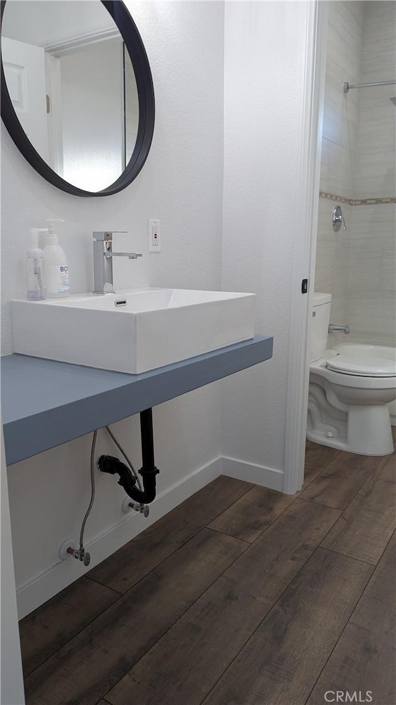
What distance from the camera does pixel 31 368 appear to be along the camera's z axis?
1209mm

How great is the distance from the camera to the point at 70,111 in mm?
1487

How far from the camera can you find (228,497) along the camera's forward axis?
7.27ft

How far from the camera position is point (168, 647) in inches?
54.8

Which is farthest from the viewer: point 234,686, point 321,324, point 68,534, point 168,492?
point 321,324

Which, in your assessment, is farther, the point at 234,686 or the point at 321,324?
the point at 321,324

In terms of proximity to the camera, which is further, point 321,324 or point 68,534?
point 321,324

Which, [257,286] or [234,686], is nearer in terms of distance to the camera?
[234,686]

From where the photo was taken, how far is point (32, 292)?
1.36m

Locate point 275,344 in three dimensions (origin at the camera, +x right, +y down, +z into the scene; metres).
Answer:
(0.32, -0.03, 2.19)

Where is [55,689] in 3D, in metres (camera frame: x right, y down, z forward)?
(-0.33, 0.79, 1.26)

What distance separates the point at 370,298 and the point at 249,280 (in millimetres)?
1518

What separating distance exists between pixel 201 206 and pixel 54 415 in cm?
138

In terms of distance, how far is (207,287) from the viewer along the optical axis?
7.17 ft

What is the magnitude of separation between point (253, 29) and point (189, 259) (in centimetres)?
90

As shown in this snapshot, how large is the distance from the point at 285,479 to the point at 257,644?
0.90 m

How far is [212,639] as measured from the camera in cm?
142

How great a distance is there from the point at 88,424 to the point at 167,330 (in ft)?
1.06

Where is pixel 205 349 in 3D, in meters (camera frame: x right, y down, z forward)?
(0.02, -0.01, 1.37)

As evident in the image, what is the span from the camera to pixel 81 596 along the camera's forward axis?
5.19ft

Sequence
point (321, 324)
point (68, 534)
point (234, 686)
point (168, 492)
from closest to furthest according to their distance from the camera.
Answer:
point (234, 686) < point (68, 534) < point (168, 492) < point (321, 324)

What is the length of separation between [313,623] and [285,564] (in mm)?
277

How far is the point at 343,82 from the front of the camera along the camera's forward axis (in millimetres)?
3025
